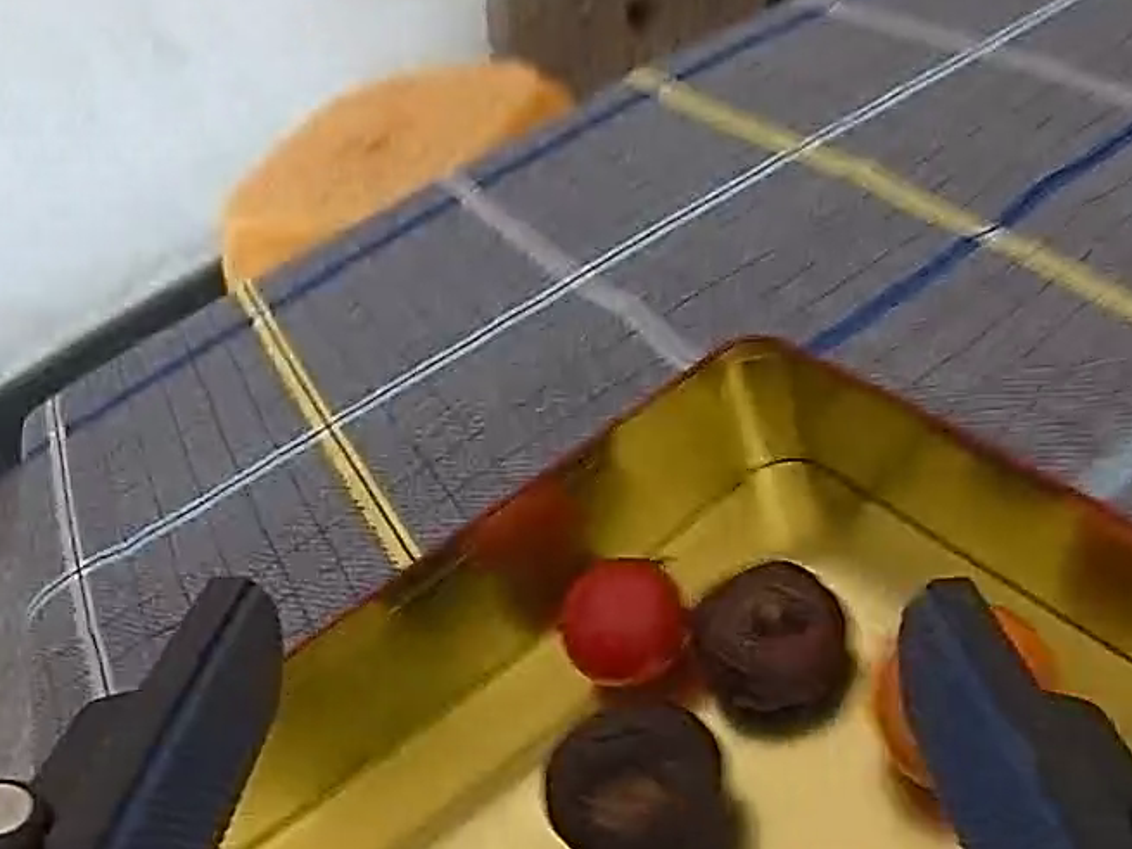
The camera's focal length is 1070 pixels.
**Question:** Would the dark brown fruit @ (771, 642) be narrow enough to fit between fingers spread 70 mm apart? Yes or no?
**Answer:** yes

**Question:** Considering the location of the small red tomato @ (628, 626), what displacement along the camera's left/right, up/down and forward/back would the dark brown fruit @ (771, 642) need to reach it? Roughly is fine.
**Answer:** left: 32 mm; up: 2 mm; forward: 9 mm

